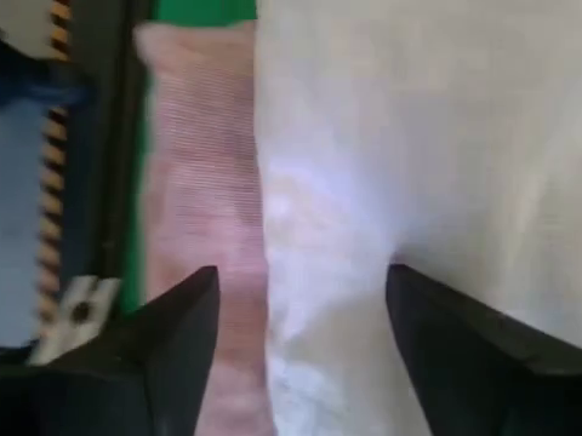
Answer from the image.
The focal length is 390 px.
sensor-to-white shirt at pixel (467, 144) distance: 0.116 meters
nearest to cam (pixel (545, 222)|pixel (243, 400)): pixel (545, 222)
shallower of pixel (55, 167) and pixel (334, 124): pixel (334, 124)
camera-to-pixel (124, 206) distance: 0.191 meters
